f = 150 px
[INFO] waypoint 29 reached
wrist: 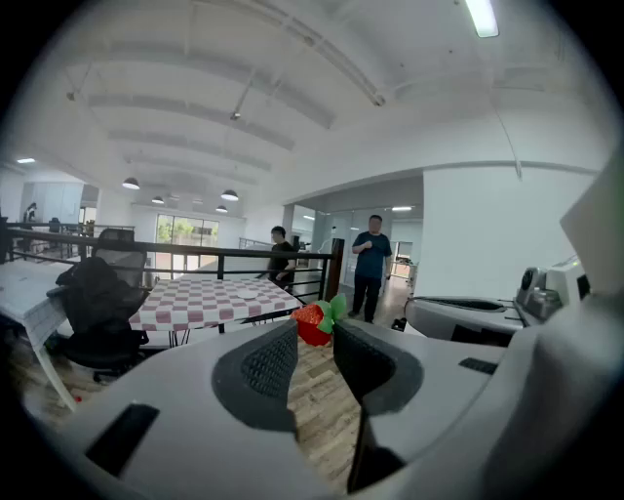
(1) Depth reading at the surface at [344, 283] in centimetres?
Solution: 444
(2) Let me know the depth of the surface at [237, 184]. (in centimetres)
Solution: 534
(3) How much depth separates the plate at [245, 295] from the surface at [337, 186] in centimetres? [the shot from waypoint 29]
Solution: 143
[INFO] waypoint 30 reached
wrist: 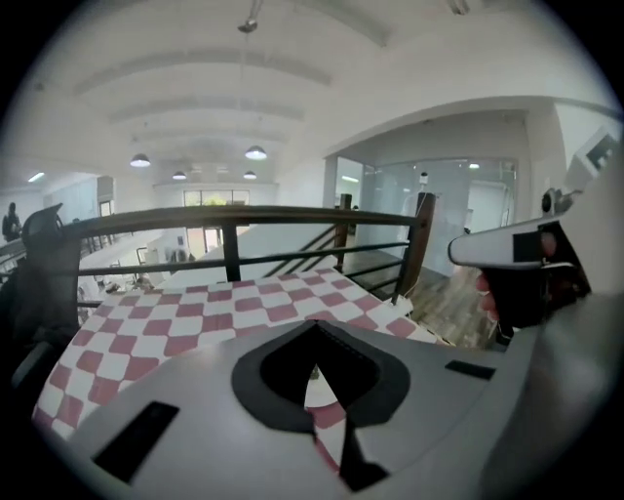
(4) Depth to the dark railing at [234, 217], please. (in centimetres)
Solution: 52
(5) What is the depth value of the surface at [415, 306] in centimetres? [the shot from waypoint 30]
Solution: 154
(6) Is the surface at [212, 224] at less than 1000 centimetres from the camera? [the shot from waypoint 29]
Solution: Yes
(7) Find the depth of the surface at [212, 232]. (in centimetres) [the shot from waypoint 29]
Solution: 575
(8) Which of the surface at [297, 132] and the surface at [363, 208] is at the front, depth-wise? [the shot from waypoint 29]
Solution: surface at [297, 132]
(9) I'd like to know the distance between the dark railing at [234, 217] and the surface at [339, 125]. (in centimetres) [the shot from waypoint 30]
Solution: 270
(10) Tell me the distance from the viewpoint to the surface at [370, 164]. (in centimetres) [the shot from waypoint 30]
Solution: 361
